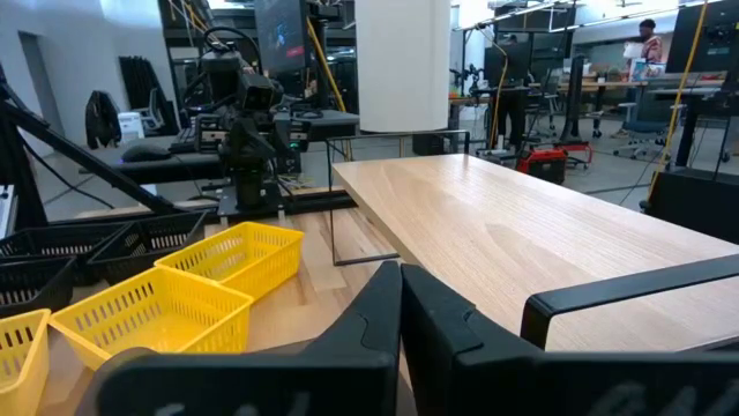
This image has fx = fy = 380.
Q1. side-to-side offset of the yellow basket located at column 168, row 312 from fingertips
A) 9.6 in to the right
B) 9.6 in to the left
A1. B

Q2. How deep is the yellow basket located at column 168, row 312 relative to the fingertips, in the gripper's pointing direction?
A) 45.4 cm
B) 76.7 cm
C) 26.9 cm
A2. C

